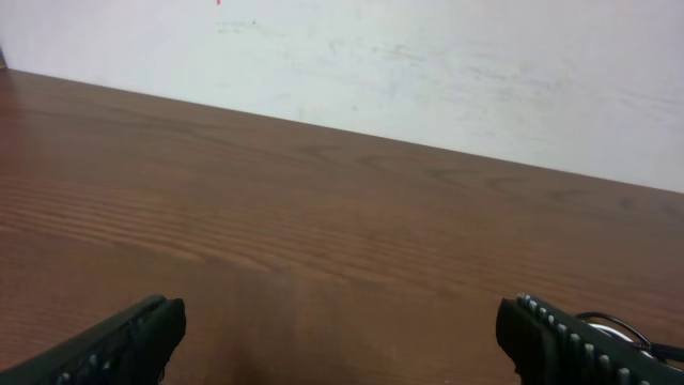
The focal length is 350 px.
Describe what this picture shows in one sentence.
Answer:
A brown wood-grain surface sits in front of a scuffed white wall, with two black gripper fingers at the bottom corners and black and white cords at the lower right.
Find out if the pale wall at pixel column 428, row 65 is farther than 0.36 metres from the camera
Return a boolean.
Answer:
True
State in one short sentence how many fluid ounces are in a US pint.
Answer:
A US pint contains 16 US fluid ounces.
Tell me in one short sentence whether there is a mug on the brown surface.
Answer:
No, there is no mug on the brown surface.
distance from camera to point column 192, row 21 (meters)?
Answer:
~0.53 metres.
